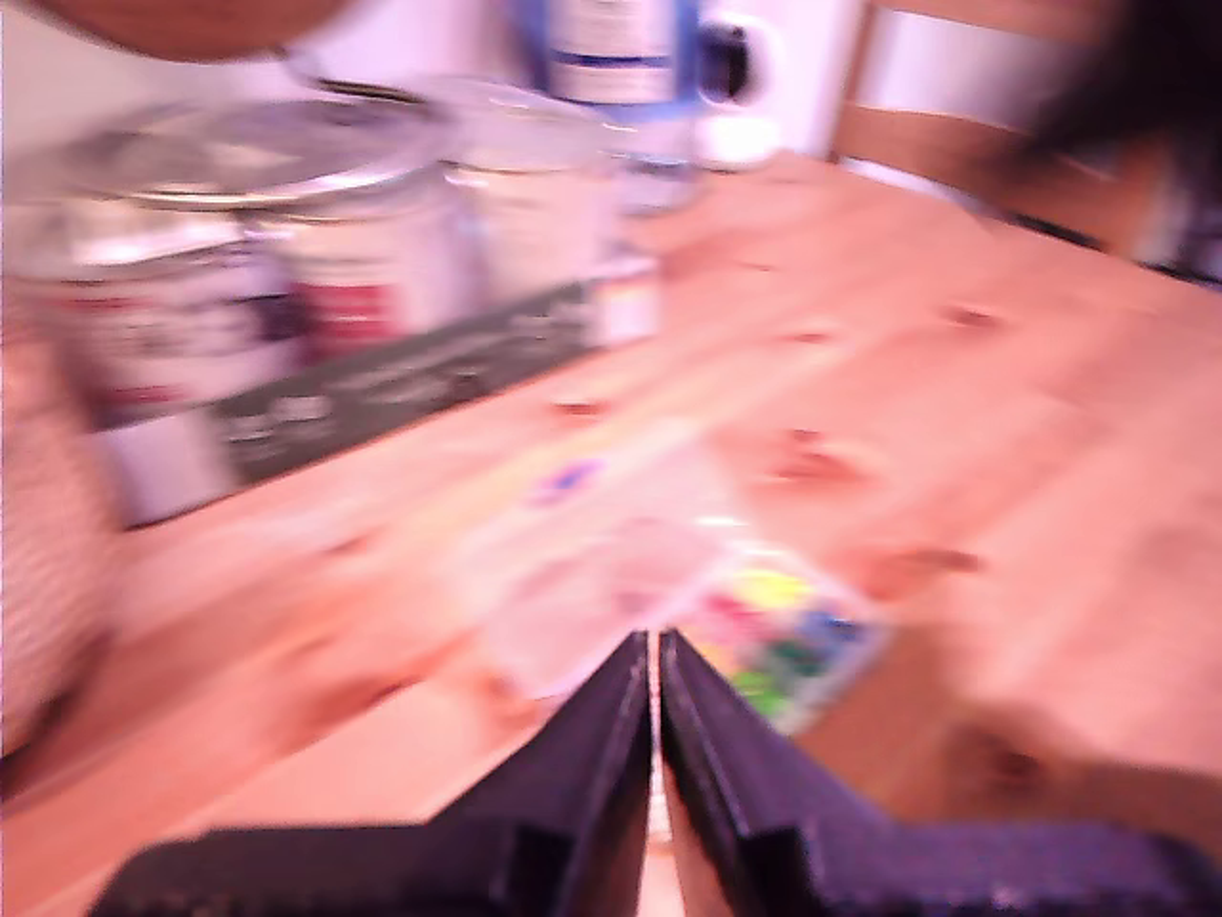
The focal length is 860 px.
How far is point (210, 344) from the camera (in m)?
0.398
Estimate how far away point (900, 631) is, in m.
0.352
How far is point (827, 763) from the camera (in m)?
0.305
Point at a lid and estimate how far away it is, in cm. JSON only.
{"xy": [260, 153], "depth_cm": 48.6}
